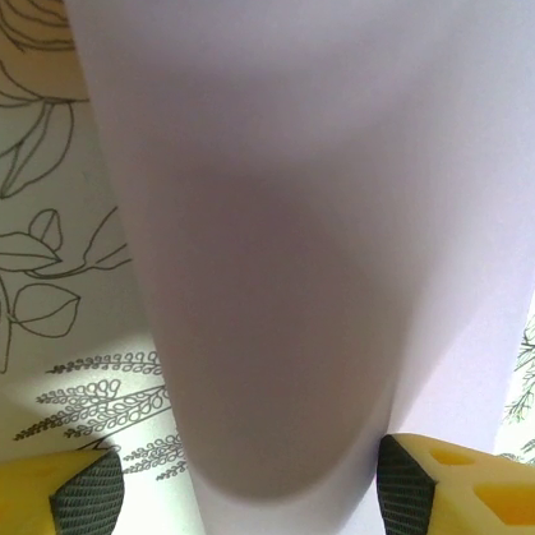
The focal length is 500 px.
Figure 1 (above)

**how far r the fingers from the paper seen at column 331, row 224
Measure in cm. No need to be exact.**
About 5 cm

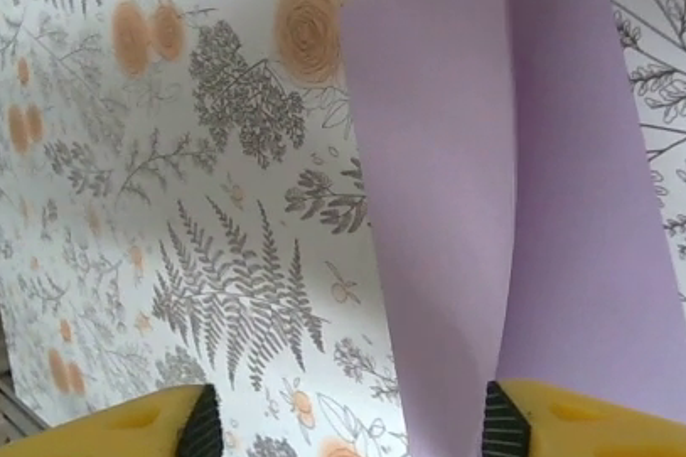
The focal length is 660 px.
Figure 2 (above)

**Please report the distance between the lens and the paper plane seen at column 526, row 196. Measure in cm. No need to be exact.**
About 19 cm

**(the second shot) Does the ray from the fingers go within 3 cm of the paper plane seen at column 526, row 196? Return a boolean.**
False

